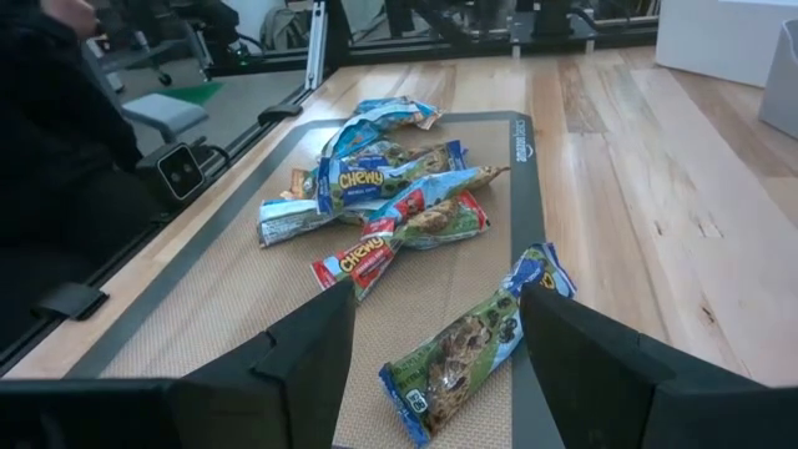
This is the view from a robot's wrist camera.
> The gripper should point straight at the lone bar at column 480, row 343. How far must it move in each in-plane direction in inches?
Right 1.2 in, down 2.8 in
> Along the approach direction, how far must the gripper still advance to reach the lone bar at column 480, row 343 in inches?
Approximately 2.9 in
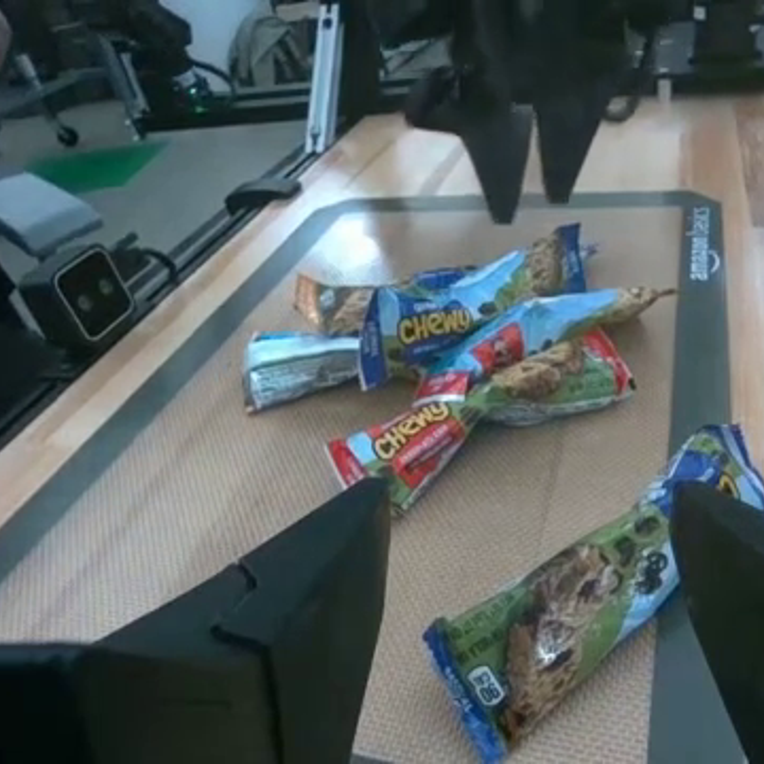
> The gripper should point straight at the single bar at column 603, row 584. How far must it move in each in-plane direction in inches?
Right 1.2 in, down 2.8 in
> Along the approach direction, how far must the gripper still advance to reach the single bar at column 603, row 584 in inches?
Approximately 2.9 in
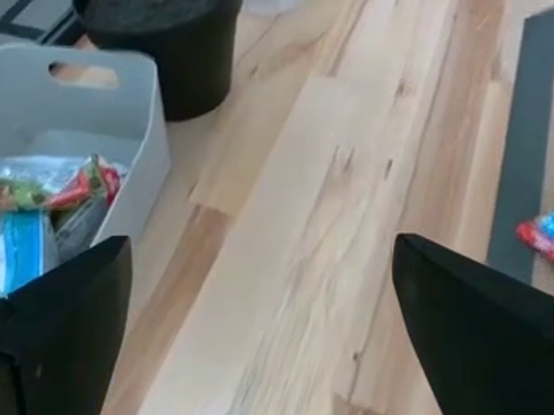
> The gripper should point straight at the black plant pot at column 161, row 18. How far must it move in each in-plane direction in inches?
Left 2.0 in, up 1.4 in
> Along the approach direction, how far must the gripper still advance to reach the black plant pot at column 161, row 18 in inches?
Approximately 10.6 in
